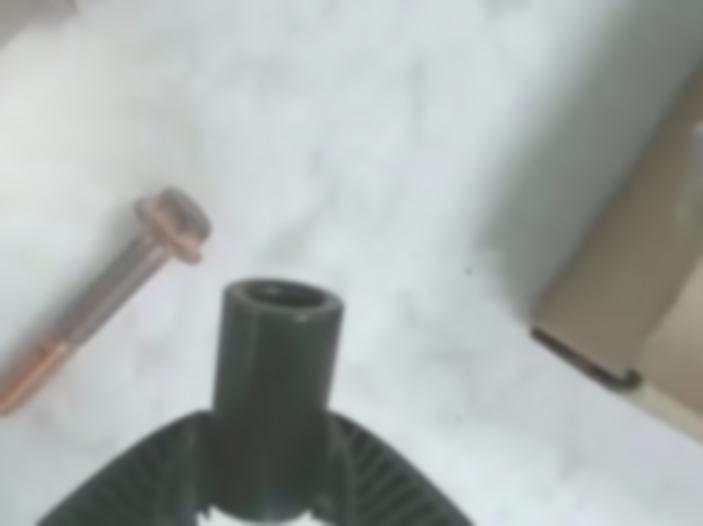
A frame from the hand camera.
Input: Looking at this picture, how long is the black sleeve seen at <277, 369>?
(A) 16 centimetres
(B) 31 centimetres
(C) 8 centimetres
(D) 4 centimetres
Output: D
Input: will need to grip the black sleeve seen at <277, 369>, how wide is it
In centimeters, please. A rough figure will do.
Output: 2 centimetres
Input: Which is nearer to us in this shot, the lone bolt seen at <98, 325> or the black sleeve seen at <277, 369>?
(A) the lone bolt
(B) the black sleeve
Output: B
